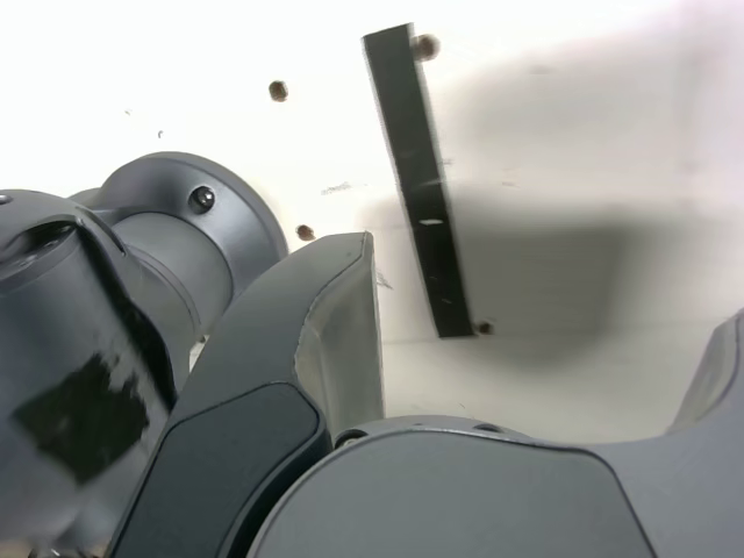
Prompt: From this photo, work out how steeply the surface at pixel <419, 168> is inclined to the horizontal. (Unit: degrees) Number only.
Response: 1

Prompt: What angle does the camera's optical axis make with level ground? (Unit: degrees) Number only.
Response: 55

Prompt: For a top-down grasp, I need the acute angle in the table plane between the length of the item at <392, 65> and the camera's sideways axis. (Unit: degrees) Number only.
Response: 74

